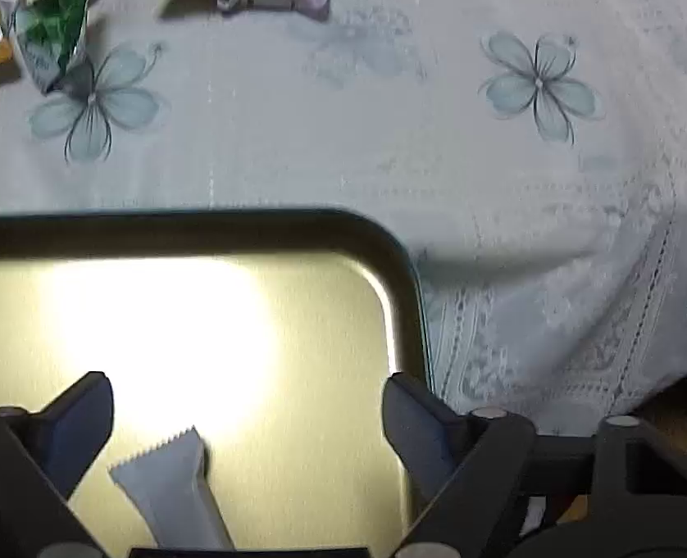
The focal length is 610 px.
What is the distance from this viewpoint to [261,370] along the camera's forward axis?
256 millimetres

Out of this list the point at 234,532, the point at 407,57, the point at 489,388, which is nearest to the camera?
the point at 234,532

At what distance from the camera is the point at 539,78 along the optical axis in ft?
1.08

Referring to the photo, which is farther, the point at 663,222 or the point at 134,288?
the point at 663,222

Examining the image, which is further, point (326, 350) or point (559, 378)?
point (559, 378)

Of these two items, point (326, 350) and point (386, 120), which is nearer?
point (326, 350)

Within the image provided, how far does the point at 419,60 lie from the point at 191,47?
5.02 inches

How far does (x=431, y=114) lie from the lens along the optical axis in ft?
1.03

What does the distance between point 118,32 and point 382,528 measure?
0.959ft

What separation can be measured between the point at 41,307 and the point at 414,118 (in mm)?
208

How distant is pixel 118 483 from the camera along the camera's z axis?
0.735ft

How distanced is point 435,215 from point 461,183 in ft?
0.08

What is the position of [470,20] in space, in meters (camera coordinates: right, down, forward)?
(0.081, -0.153, 0.340)

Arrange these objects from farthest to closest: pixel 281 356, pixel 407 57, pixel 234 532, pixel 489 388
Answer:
1. pixel 407 57
2. pixel 489 388
3. pixel 281 356
4. pixel 234 532

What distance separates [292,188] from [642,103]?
21.4 cm

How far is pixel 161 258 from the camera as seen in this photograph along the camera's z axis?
0.27 m

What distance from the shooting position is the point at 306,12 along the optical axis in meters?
0.33

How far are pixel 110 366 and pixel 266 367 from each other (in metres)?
0.07

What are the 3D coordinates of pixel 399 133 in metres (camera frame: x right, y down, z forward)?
(0.030, -0.074, 0.308)

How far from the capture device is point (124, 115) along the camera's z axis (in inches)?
11.54

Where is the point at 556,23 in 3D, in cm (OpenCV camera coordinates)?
(14.0, -15.7, 34.8)

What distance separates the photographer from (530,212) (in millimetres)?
300

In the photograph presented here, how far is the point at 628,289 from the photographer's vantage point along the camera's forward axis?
300mm
